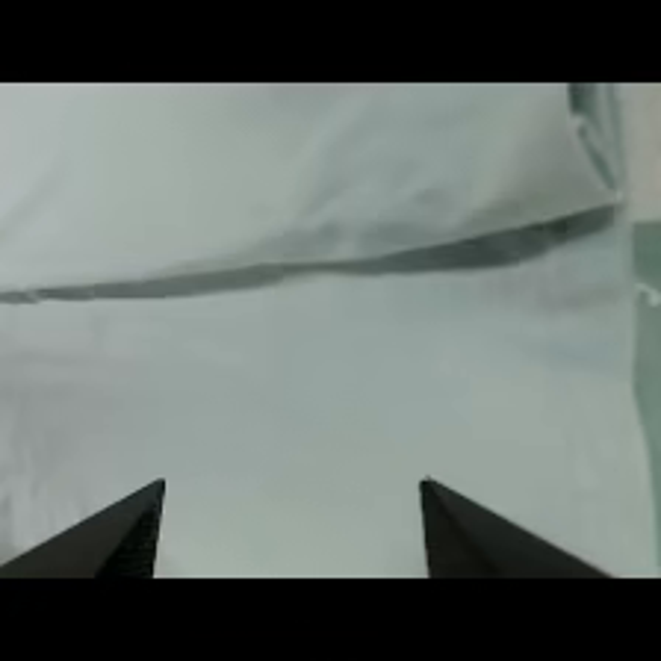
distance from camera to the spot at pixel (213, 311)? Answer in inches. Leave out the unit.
12.5
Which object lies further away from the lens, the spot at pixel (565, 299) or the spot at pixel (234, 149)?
spot at pixel (234, 149)
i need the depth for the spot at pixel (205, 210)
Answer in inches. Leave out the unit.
12.0
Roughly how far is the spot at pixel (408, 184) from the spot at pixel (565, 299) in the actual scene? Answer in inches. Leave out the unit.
2.6
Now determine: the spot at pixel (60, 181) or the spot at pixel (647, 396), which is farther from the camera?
spot at pixel (60, 181)
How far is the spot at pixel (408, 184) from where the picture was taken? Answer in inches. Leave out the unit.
9.3
